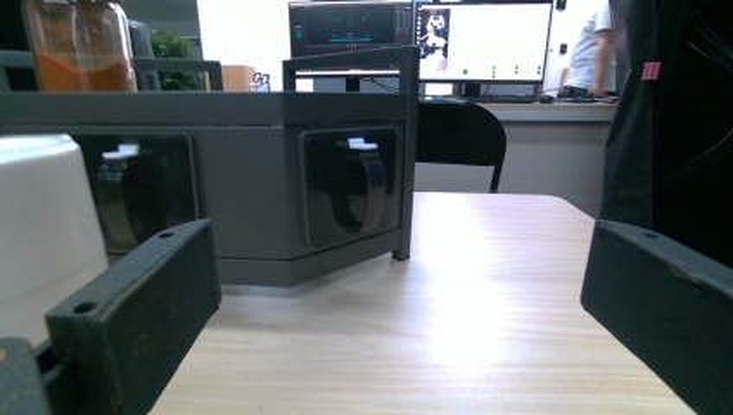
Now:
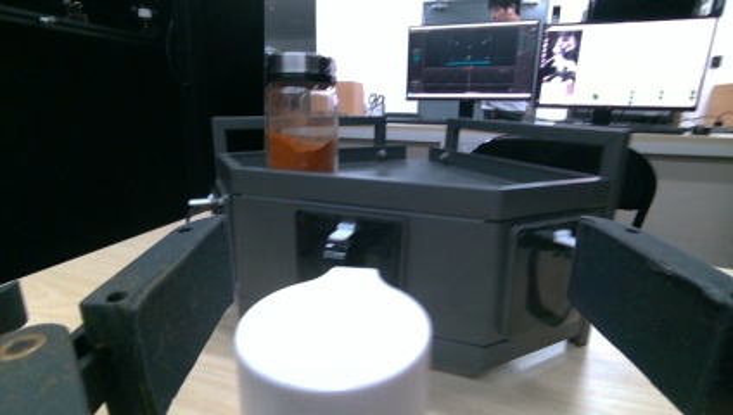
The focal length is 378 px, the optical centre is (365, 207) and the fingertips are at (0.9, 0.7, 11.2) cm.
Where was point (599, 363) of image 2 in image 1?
[422, 270]
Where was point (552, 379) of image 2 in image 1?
[369, 288]
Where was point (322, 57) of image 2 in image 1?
out of view
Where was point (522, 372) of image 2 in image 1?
[341, 286]
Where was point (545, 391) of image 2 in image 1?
[359, 298]
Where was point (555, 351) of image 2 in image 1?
[378, 267]
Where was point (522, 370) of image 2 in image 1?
[341, 285]
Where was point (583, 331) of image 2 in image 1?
[404, 243]
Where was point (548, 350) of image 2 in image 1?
[370, 265]
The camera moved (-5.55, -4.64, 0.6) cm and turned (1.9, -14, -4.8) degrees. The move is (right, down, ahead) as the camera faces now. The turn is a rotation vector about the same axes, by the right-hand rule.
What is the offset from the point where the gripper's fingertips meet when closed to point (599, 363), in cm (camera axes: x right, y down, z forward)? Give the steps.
Match in image 1: (422, 270)
Lens distortion: small
With the camera's turn undone = (422, 270) rotated by (-1.9, 14, 4.8) degrees = (516, 297)
Parallax in x = 516 − 599 = -83 px
Pixels from centre = 516 − 365 = 151 px
Depth = (focal length × move right − pixels from centre × move ahead) / parallax = (378 × (-5.55) − 151 × 0.6) / (-83) = (-2097.9 − 90.6) / (-83) = -2188.5 / (-83) = 26.4 cm
Right of the camera ≈ 16.5 cm
Down from the camera ≈ 11.1 cm
Offset = (right, down, depth) − fingertips = (16.5, 11.1, 26.4) − (0.9, 0.7, 11.2) = (15.6, 10.4, 15.2) cm
Between the fingers? no
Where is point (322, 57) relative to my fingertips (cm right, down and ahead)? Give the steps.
Match in image 1: out of view, so can't triangulate
Depth ≈ 30.2 cm
Right of the camera = (x − centre x) × depth / focal length = (322 − 365) × 30.2 / 378 = -3.4 cm
Down from the camera = (y − centre y) × depth / focal length = (57 − 207) × 30.2 / 378 = -12.0 cm
Offset = (right, down, depth) − fingertips = (-3.4, -12.0, 30.2) − (0.9, 0.7, 11.2) = (-4.3, -12.7, 19.0) cm
Between the fingers? no
